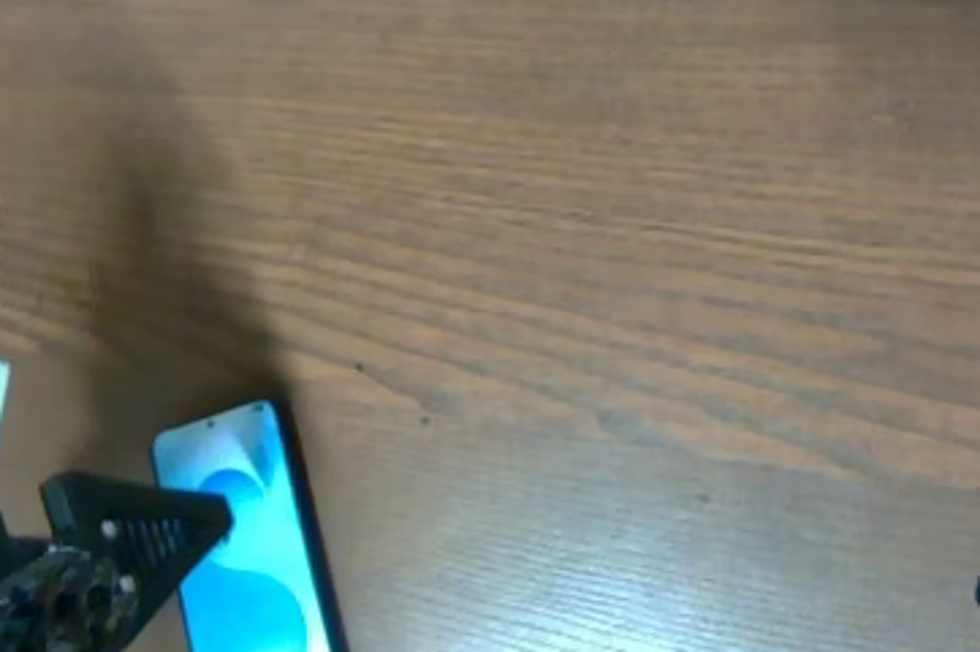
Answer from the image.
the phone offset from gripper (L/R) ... Left by 11.2 cm.
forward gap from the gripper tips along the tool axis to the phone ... 21.6 cm.
